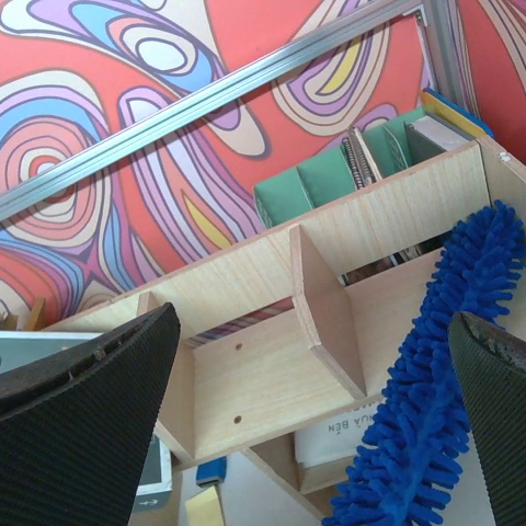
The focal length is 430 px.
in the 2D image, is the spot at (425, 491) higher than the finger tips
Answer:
No
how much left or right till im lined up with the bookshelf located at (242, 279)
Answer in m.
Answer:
0.079 m left
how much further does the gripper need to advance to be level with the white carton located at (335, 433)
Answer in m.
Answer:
~0.092 m
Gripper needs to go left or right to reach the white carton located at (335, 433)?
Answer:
Right
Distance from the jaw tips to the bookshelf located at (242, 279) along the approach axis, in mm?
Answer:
~200 mm
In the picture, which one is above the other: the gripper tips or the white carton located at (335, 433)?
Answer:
The gripper tips
